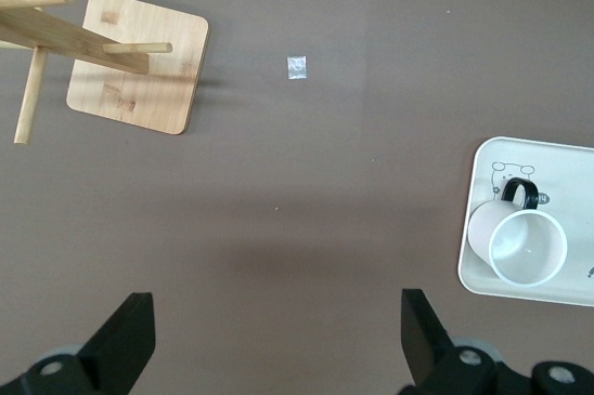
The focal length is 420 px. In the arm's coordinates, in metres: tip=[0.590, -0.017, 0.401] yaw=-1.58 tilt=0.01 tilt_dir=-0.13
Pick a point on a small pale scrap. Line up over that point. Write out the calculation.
Small pale scrap: at (295, 62)
Where the gripper would land: (299, 165)
Gap right in the image: about -0.003 m
Gap up in the image: about 0.140 m
Image right, in the arm's axes = (cos(yaw), sin(yaw)) = (cos(-1.58), sin(-1.58)) = (-0.009, -1.000)
Image up, in the arm's axes = (-sin(yaw), cos(yaw)) = (1.000, -0.009)
Move = gap right * image right + gap up * image up = -0.003 * (-0.009, -1.000) + 0.140 * (1.000, -0.009) = (0.140, 0.002) m
Goal = tip + move = (0.590, -0.017) + (0.140, 0.002) = (0.730, -0.015) m
Length of the move = sqrt(0.140^2 + 0.002^2) = 0.140 m
Already lined up (within 0.02 m)? 0.140 >= 0.02, so no
